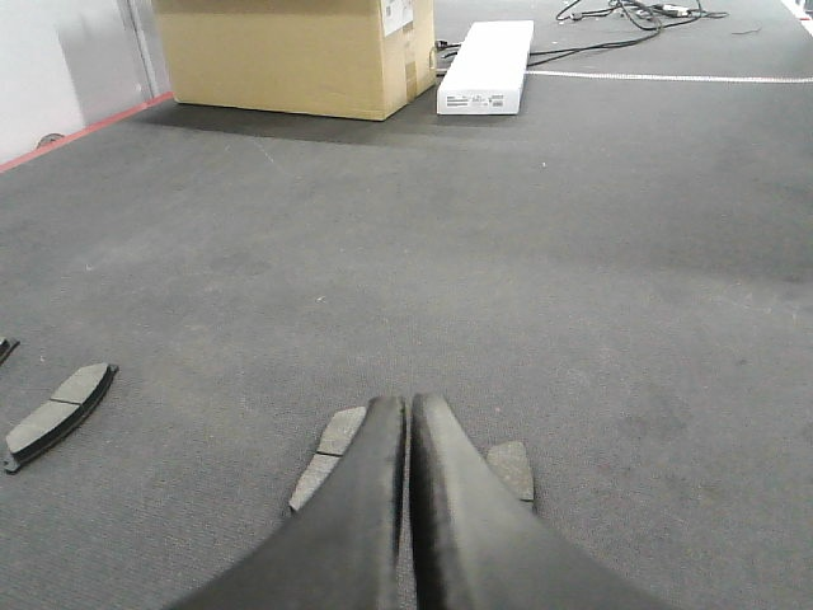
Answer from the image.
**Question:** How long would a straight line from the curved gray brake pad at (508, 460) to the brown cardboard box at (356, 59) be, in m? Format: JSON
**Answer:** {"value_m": 0.806}

